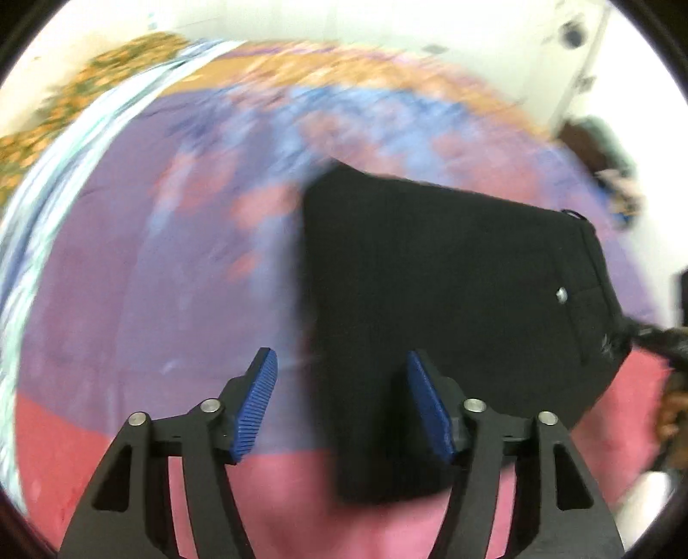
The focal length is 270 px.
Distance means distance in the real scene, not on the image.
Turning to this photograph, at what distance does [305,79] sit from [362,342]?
0.696 m

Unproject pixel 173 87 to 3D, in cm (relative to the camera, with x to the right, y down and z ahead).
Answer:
(-46.2, -54.5, 47.2)

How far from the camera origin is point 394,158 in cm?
36.3

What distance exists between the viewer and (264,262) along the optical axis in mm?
250

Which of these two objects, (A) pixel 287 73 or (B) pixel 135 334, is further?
(A) pixel 287 73

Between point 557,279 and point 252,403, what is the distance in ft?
0.892

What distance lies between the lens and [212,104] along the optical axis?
41.2 centimetres

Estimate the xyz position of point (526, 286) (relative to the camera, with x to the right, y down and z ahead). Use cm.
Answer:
(16.2, 0.2, 19.1)

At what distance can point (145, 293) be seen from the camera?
0.212 metres

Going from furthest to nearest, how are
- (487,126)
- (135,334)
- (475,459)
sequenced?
(487,126) → (135,334) → (475,459)

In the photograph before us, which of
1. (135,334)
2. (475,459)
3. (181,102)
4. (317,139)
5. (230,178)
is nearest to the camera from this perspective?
(475,459)

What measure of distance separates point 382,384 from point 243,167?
1.027 ft

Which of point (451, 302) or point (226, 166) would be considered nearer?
point (451, 302)

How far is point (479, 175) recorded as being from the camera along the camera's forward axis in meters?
0.379

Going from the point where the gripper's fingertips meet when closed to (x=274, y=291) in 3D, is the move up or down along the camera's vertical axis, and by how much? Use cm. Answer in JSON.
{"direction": "up", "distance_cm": 2.8}

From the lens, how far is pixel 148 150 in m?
0.317

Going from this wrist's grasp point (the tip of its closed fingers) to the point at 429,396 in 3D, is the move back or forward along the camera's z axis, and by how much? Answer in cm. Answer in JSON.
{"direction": "back", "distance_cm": 4.3}

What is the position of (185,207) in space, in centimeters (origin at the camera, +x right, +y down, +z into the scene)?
(-18.5, -9.1, 26.9)

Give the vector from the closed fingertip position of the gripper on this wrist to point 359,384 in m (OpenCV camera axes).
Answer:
(0.012, 0.026, 0.022)

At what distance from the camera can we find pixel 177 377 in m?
0.184

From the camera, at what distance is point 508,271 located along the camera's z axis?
0.195 metres

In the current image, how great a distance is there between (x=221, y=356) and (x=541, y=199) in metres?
0.565

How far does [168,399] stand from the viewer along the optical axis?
17.2cm

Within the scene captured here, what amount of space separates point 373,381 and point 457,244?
0.126m

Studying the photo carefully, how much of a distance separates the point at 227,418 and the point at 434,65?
1489 millimetres

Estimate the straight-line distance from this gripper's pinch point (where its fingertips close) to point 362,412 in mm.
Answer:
45

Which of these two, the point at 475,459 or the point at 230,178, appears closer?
the point at 475,459
